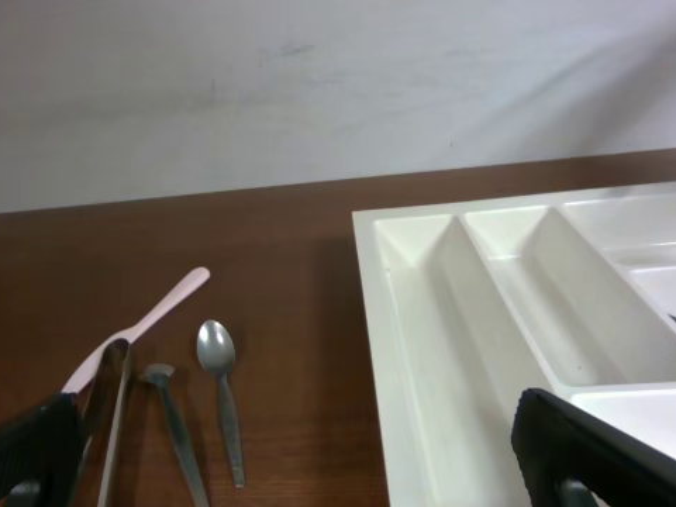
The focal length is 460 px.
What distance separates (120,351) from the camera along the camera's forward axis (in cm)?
35.7

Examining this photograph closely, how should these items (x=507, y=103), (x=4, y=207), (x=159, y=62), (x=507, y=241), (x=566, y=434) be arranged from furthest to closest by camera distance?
(x=4, y=207)
(x=507, y=103)
(x=159, y=62)
(x=507, y=241)
(x=566, y=434)

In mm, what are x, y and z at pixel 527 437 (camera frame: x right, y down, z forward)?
(38, 37, 94)

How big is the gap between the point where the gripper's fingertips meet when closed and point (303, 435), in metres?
0.206

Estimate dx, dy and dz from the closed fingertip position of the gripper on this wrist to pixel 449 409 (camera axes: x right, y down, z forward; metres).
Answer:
(0.079, 0.066, 0.203)

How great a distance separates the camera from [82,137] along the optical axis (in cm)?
57.6

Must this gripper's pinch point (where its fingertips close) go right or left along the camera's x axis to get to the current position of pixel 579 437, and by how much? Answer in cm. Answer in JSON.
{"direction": "right", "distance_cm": 4.8}

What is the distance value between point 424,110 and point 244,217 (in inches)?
10.10

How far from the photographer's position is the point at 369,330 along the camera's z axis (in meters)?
0.285

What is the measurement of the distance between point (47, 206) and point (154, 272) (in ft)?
0.976

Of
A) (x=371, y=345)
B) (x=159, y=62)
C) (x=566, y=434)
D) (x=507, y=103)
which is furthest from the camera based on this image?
(x=507, y=103)

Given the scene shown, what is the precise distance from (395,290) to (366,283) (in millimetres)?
77

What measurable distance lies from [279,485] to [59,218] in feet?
1.698

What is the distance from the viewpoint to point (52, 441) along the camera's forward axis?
0.080m

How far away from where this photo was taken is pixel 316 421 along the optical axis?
0.292 m

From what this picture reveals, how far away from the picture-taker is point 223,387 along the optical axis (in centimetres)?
31.9

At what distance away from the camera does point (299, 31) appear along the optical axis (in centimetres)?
52.0

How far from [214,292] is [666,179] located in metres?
0.504

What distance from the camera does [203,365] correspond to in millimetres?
326

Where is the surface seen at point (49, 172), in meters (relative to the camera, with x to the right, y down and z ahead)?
(-0.399, -0.112, 0.600)

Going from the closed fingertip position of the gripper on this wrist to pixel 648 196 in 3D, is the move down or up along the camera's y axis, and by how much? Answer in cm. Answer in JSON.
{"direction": "up", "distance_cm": 8.2}

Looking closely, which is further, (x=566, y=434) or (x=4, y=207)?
(x=4, y=207)

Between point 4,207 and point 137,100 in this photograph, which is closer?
point 137,100

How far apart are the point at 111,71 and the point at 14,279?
271mm

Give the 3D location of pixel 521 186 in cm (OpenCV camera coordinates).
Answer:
(21.1, -7.7, 54.6)

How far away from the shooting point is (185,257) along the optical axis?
0.479 metres

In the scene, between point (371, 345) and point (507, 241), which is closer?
point (371, 345)
